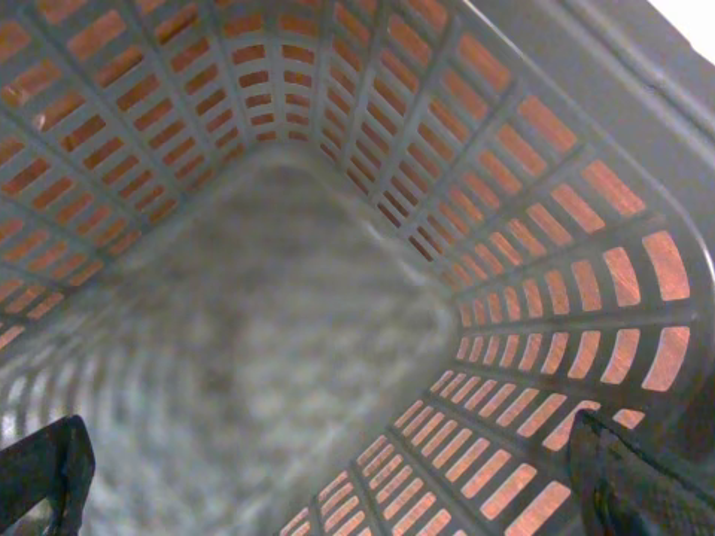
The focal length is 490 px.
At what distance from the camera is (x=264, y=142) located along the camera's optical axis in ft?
1.27

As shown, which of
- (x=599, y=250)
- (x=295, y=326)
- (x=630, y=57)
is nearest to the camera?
(x=630, y=57)

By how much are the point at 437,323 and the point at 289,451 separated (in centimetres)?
15.0

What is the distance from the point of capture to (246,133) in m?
0.37

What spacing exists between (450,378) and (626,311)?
0.17 meters

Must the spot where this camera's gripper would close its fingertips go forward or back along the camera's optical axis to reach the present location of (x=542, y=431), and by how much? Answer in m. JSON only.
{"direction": "forward", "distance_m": 0.110}

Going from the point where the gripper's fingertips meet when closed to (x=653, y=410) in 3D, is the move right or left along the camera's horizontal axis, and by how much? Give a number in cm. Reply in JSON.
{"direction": "right", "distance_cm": 10.7}

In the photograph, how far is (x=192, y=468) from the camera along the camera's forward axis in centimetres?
35.4

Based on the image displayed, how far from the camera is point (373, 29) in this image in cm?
23.5

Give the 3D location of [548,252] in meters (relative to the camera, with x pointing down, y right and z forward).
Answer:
(-0.008, 0.095, 0.246)

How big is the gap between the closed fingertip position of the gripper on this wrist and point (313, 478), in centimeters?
29.5

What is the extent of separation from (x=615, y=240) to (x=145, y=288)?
0.32 meters

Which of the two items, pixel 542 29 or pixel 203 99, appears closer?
pixel 542 29

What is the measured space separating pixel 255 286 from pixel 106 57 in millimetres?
199

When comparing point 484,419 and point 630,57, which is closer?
point 630,57

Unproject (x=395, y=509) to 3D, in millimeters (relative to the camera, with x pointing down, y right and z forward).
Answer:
(124, 19, 248)

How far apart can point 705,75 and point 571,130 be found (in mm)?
43

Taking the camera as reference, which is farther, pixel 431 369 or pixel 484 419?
pixel 431 369

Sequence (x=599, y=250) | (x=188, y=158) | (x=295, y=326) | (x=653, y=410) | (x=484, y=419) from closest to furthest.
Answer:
(x=653, y=410) < (x=599, y=250) < (x=484, y=419) < (x=188, y=158) < (x=295, y=326)

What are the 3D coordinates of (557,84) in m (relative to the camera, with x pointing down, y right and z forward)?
(-0.064, 0.069, 0.171)

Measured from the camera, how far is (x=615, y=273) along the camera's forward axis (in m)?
0.21

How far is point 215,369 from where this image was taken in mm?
368

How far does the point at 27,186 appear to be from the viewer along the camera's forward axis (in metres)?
0.25

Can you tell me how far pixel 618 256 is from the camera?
0.20 metres

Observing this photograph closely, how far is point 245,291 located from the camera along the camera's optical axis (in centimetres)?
38.0

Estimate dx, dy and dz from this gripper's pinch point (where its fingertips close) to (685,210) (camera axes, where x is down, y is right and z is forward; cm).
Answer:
(-5.3, 11.4, 6.9)

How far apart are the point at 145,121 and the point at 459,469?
0.845ft
